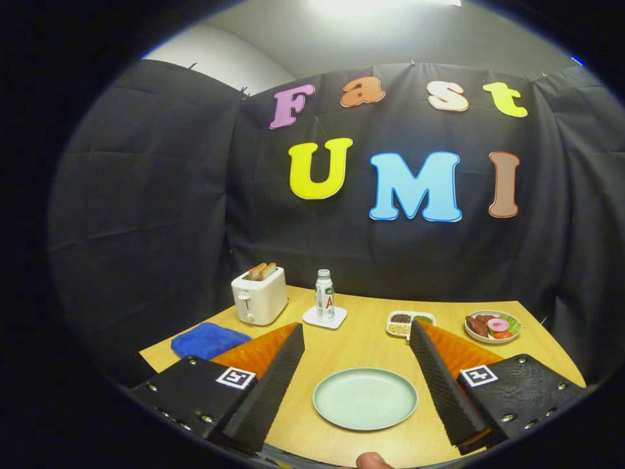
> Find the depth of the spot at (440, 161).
67.5 centimeters
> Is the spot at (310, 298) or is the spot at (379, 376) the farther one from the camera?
the spot at (310, 298)
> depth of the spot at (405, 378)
30.7 centimeters
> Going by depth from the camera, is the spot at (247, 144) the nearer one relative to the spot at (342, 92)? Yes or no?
no
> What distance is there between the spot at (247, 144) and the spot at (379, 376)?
136.0 centimeters
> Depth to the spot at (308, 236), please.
98.8 centimeters
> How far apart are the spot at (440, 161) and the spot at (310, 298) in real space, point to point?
84.1 centimeters
